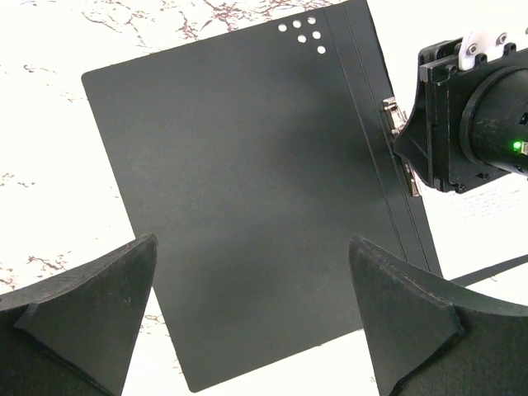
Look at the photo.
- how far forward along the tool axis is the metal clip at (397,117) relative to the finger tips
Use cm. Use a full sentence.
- Depth-wise, along the approach, the metal clip at (397,117) lies in front of the fingers by 18.4 centimeters.
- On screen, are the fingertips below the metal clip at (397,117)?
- Yes.
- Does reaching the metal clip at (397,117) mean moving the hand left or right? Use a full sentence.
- To reach the metal clip at (397,117), the hand has to go right.
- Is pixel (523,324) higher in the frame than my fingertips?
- No.
